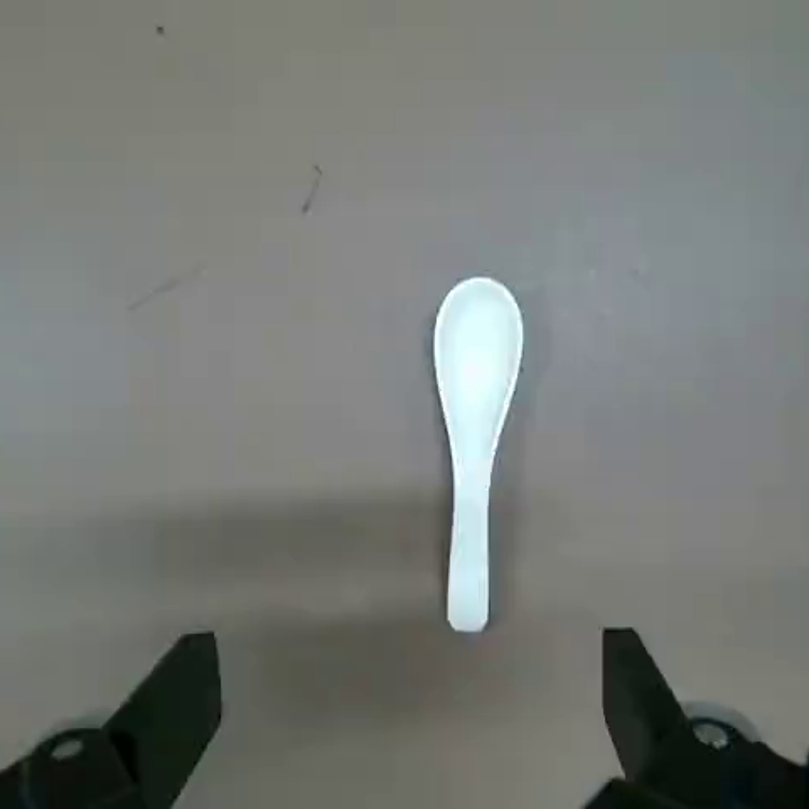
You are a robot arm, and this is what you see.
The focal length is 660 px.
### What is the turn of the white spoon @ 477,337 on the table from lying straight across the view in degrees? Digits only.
90

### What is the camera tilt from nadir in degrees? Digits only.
5

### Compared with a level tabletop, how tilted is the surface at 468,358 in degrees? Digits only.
4

